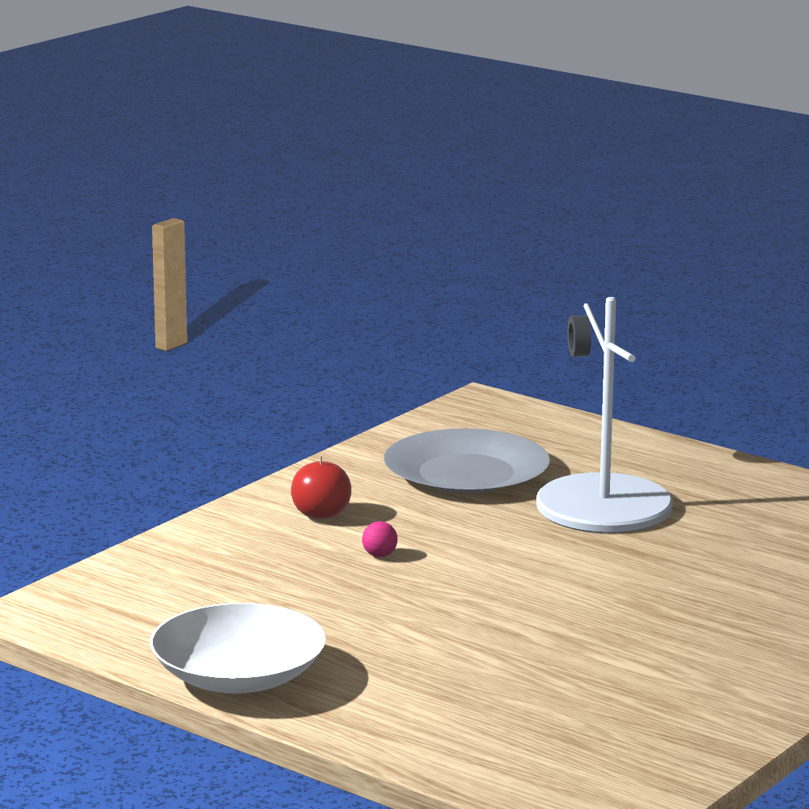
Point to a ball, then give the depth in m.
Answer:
[379,539], 3.021 m

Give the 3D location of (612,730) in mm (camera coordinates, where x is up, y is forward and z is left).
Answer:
(-317, 2654, -203)

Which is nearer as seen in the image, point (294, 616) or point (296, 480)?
point (294, 616)

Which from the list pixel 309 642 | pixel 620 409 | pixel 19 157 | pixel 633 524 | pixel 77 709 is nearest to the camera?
pixel 309 642

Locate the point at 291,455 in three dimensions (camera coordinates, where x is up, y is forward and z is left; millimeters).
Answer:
(-100, 5374, 222)

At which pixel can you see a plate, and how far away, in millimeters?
(466, 459), 3312 millimeters

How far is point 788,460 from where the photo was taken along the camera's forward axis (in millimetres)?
5357

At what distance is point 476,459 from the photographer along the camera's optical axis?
3315 millimetres

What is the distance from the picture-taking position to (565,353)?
234.28 inches

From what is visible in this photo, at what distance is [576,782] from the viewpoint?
100.52 inches

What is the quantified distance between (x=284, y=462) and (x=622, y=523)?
2.28 m

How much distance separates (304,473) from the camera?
10.244ft

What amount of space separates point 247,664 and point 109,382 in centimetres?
303.7

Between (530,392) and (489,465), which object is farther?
(530,392)

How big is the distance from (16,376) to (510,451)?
2.65m

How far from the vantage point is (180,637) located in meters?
2.79

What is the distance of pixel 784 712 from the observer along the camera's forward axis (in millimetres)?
2691

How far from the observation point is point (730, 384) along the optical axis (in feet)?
18.92

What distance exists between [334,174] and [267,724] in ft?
15.52
